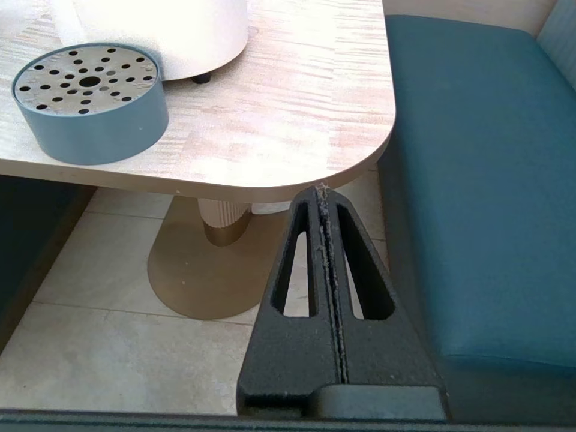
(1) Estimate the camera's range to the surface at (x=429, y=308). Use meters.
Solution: The camera is 0.615 meters from the surface at (x=429, y=308).
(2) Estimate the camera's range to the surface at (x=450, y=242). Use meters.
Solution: The camera is 0.656 meters from the surface at (x=450, y=242).
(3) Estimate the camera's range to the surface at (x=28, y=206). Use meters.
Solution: The camera is 0.914 meters from the surface at (x=28, y=206).
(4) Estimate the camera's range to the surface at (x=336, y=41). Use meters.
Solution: The camera is 0.453 meters from the surface at (x=336, y=41).
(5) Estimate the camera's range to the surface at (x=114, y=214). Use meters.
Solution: The camera is 1.179 meters from the surface at (x=114, y=214).
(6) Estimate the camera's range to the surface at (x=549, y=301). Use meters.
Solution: The camera is 0.586 meters from the surface at (x=549, y=301).
